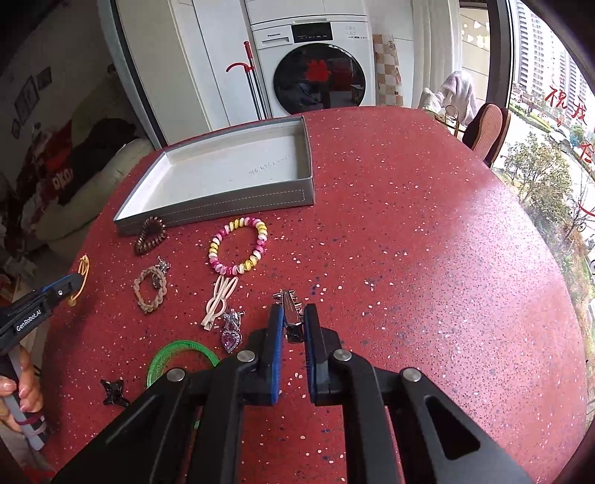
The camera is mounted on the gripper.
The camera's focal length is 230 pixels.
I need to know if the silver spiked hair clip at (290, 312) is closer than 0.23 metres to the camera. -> yep
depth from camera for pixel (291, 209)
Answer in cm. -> Somewhere near 25.5 centimetres.
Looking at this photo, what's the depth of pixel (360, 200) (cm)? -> Its depth is about 24.7 centimetres.
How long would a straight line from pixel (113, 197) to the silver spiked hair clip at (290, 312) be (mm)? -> I get 535 millimetres.
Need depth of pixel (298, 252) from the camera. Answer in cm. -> The depth is 21.6 centimetres.
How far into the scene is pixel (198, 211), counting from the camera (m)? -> It's about 0.255 metres away.
